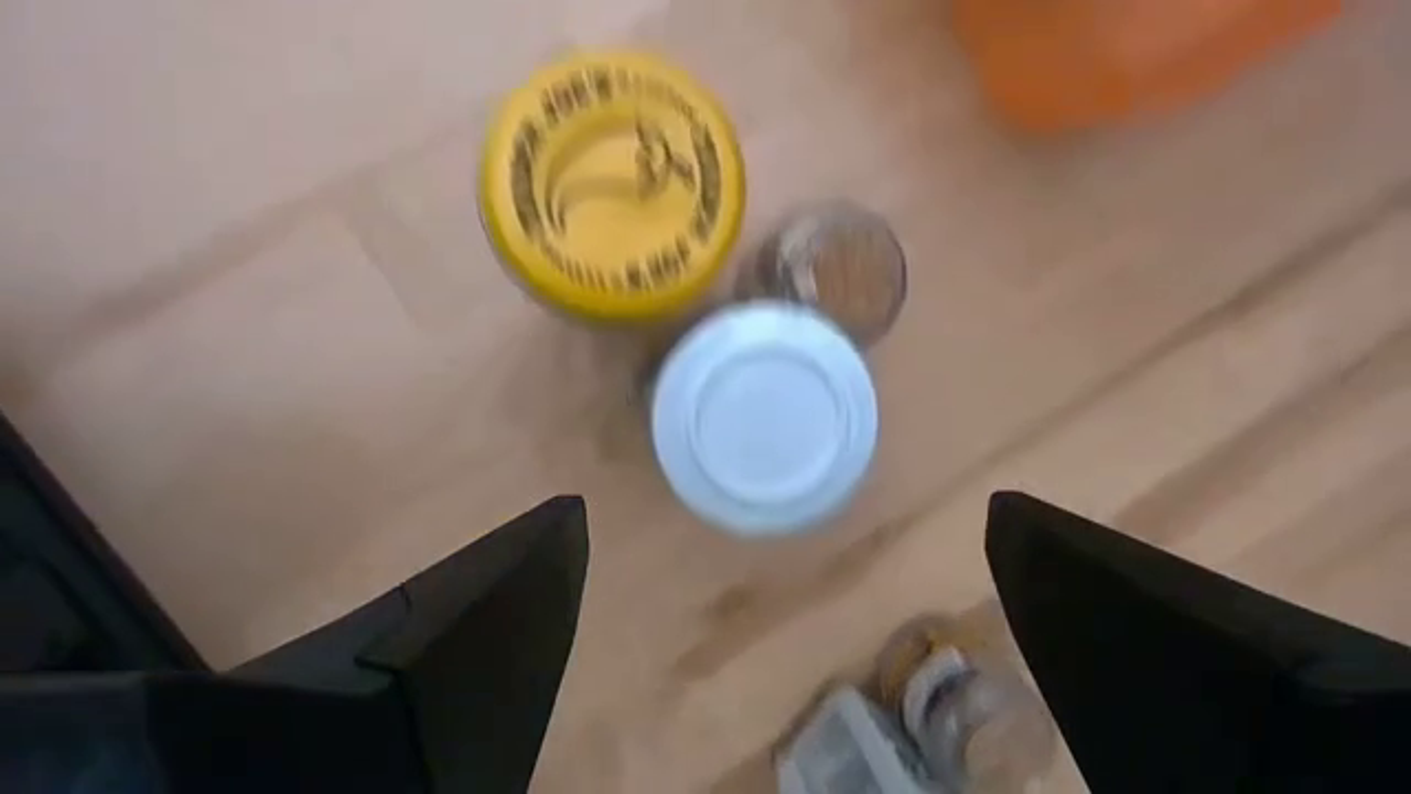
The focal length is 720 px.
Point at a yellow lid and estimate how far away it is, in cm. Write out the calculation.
Pixel: (614, 164)
Edge pixels: (612, 54), (612, 318)
Size in pixels = 318 - 54 = 264 px
Physical size ~ 4.6 cm
Depth = focal length * physical size / size in pixels = 720 * 4.6 / 264 = 12.5 cm
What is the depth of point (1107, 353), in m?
0.259
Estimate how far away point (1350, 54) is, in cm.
25.8
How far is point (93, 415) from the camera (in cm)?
22.0
